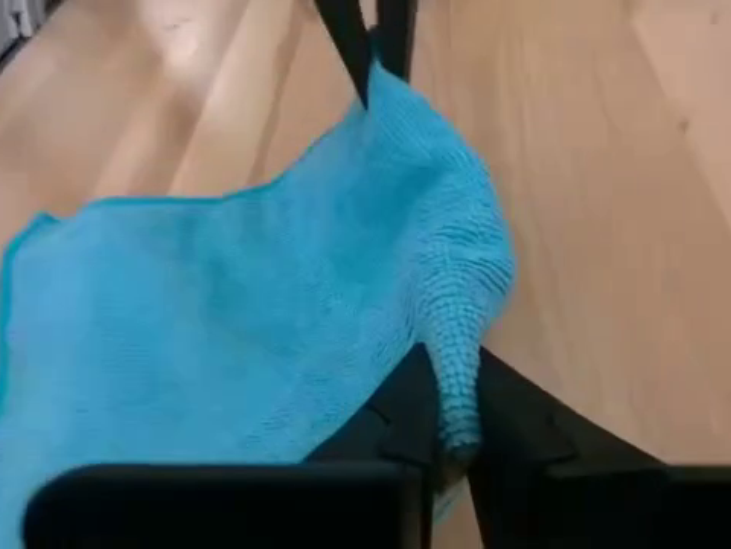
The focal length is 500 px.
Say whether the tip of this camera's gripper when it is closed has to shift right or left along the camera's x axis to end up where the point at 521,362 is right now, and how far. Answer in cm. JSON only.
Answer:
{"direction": "right", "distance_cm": 3.2}

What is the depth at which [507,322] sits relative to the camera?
0.161 m

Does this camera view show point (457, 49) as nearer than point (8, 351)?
No

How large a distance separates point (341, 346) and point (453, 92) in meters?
0.149

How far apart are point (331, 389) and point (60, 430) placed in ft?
0.313

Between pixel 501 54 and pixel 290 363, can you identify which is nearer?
pixel 290 363

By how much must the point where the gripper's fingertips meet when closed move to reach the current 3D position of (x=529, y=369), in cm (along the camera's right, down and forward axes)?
(3.4, 1.0, 4.1)

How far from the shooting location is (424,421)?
0.069 metres

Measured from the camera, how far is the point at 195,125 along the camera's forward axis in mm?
274

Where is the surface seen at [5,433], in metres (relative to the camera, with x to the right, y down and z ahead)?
(-0.123, 0.055, 0.175)

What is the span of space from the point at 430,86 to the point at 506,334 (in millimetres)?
146

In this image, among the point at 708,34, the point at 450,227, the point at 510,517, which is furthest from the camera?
the point at 708,34

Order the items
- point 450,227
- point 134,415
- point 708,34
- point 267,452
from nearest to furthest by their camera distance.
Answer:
1. point 450,227
2. point 267,452
3. point 134,415
4. point 708,34

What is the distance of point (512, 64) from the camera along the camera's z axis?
0.797ft

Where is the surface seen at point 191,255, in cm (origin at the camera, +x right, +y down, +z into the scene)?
(-7.0, -0.8, 20.2)

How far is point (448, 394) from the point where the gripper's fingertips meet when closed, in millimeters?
22

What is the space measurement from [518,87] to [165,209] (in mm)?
172

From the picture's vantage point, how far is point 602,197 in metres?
0.182

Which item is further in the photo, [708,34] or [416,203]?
[708,34]

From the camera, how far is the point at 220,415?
159 mm

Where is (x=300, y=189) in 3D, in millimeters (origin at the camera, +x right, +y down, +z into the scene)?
(-25, -33, 197)

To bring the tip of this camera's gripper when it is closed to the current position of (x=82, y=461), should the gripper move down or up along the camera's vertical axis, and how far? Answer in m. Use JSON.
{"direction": "down", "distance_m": 0.040}

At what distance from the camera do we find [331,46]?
29.2cm

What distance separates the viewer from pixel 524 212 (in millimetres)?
186

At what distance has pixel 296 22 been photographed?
1.051 ft

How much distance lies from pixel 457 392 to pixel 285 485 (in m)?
0.055

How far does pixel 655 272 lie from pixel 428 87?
144 mm
